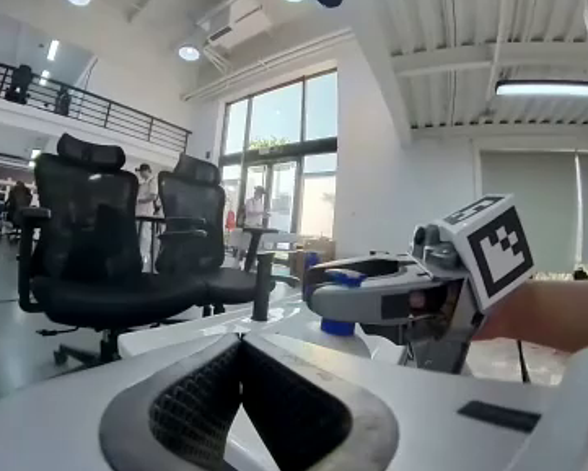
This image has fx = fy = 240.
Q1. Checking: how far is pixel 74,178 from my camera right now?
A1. 0.792 meters

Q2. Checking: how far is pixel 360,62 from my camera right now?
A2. 4.136 meters

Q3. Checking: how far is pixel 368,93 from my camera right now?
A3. 4.127 meters

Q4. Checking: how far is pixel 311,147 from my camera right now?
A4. 4.844 meters

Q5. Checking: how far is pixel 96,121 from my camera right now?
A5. 3.948 meters

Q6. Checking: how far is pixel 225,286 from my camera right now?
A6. 1.087 meters

